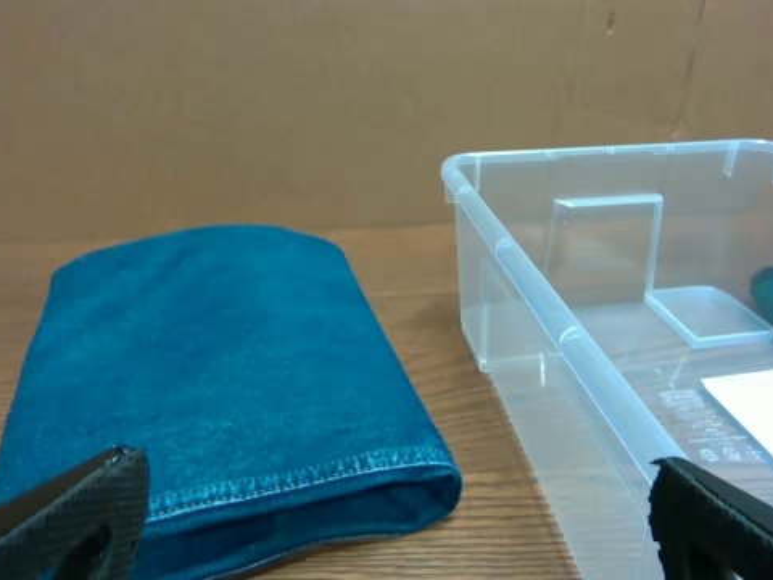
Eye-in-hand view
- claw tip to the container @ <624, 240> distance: 15.1 in
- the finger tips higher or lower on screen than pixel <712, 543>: higher
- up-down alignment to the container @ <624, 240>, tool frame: down 3.0 in
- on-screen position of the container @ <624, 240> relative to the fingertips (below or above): above
